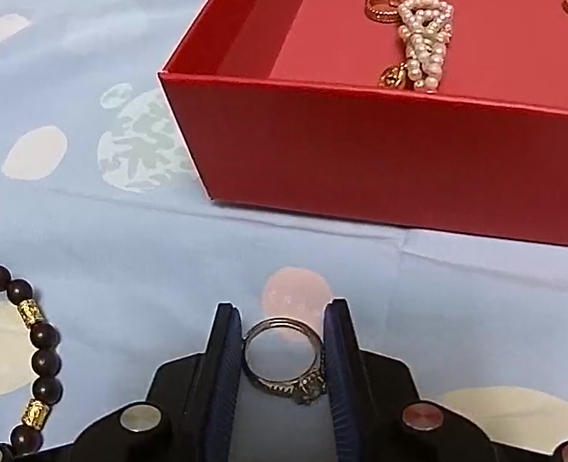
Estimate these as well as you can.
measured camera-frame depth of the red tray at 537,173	11 centimeters
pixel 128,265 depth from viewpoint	15 centimeters
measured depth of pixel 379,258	14 centimeters
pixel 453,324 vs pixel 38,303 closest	pixel 453,324
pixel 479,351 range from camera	12 centimeters
